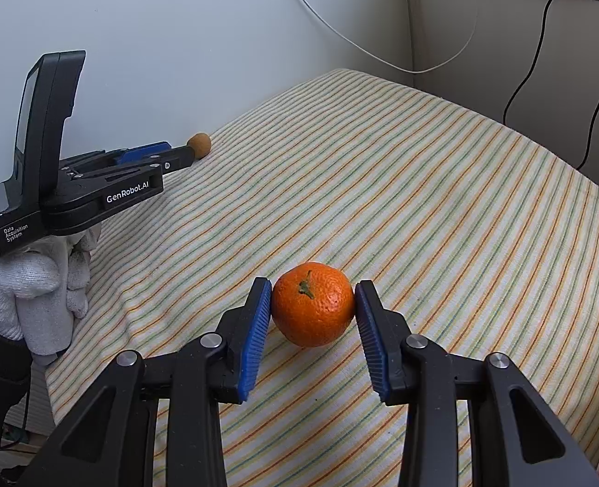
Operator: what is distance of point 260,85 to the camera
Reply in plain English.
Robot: The distance between the lens and point 260,85 is 28.5 cm.
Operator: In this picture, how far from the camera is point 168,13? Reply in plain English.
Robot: Point 168,13 appears at a camera distance of 17.7 cm.
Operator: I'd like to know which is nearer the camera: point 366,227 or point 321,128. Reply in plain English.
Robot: Point 366,227 and point 321,128 differ in depth, and the closer of them is point 366,227.
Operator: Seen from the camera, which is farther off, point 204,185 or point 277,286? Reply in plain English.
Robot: As for point 204,185 and point 277,286, the farther away is point 204,185.
